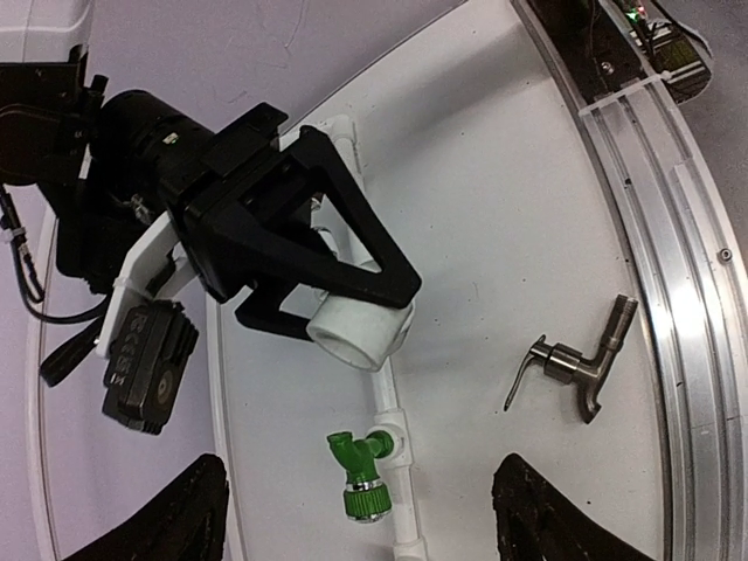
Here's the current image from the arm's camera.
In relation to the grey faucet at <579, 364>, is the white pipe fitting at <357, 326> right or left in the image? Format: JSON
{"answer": "left"}

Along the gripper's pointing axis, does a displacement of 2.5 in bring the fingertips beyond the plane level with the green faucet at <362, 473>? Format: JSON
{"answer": false}

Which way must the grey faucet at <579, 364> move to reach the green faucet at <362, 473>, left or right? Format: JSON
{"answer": "left"}

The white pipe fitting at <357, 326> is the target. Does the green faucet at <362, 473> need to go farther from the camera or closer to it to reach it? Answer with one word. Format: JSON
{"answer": "closer"}

